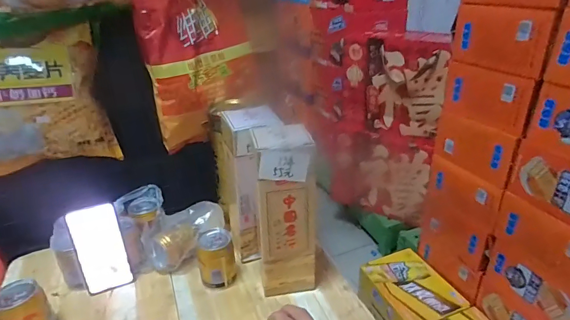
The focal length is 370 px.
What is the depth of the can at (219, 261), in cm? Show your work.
Edges: (211, 228), (221, 287)
True span across the line of sight ≈ 10.7 cm
Span in the image = √((221 − 211)² + (287 − 228)²) = 60 px
Depth = focal length × true span / span in the image = 370 × 10.7 / 60 = 66.0 cm
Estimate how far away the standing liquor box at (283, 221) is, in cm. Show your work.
Edges: (281, 124), (293, 293)
True span across the line of sight ≈ 28.3 cm
Span in the image = √((293 − 281)² + (293 − 124)²) = 169 px
Depth = focal length × true span / span in the image = 370 × 28.3 / 169 = 62.0 cm
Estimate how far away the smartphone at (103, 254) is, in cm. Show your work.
Edges: (87, 207), (112, 289)
True span across the line of sight ≈ 14.9 cm
Span in the image = √((112 − 87)² + (289 − 207)²) = 86 px
Depth = focal length × true span / span in the image = 370 × 14.9 / 86 = 64.1 cm
